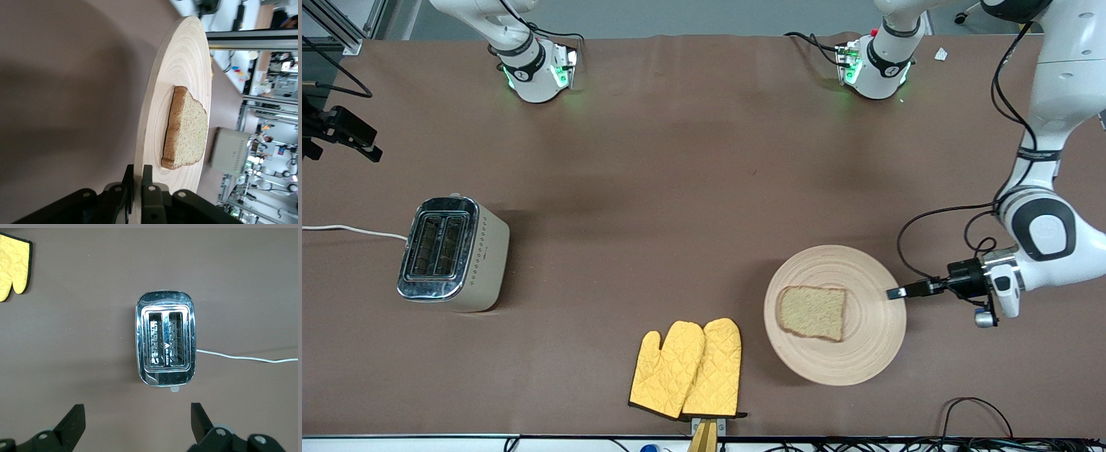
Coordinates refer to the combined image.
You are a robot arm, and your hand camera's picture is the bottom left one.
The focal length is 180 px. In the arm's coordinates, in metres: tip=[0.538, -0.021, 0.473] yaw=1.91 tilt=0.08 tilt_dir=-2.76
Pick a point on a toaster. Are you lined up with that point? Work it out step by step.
Toaster: pixel (165, 340)
Spot straight below the gripper: (145, 359)
Error right in the image ≈ 0.051 m
Error up in the image ≈ 0.049 m
Image right, in the arm's axes = (cos(yaw), sin(yaw)) = (cos(1.91), sin(1.91)) = (-0.333, 0.943)
Image up, in the arm's axes = (-sin(yaw), cos(yaw)) = (-0.943, -0.333)
Move = error right · image right + error up · image up = 0.051 · (-0.333, 0.943) + 0.049 · (-0.943, -0.333) = (-0.063, 0.032) m
Goal = tip + move = (0.538, -0.021) + (-0.063, 0.032) = (0.475, 0.011) m
Distance to move = √((-0.063)² + 0.032²) = 0.071 m
Lined up (within 0.02 m)? 0.071 ≥ 0.02, so no
